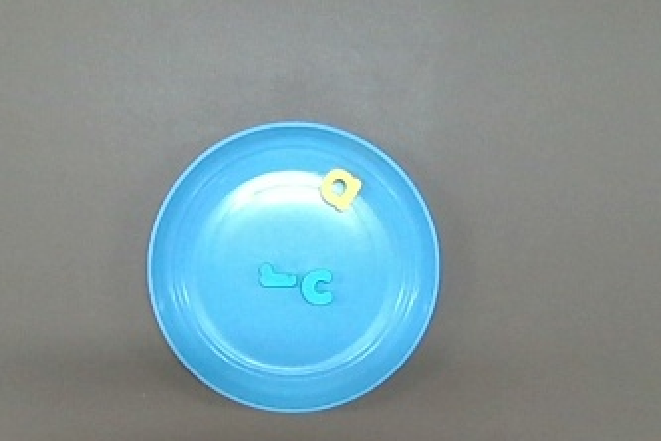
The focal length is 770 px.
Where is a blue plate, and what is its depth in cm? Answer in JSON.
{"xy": [290, 249], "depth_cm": 53.7}
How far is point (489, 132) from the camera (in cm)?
53.0
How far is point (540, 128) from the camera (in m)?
0.529
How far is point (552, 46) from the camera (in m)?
0.520
